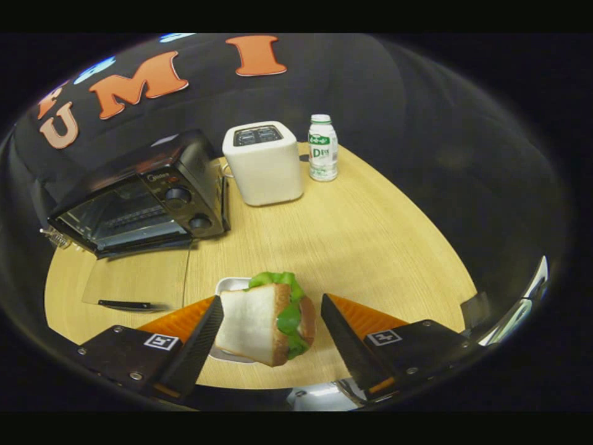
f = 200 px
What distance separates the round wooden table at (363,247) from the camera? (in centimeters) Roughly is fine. 32 centimeters
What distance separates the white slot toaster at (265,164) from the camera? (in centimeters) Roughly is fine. 32 centimeters
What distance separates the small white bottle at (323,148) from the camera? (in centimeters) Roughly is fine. 38 centimeters
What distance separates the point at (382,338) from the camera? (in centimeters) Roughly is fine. 7 centimeters
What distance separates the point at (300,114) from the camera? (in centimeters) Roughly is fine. 57 centimeters
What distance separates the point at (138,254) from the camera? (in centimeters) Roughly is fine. 34 centimeters
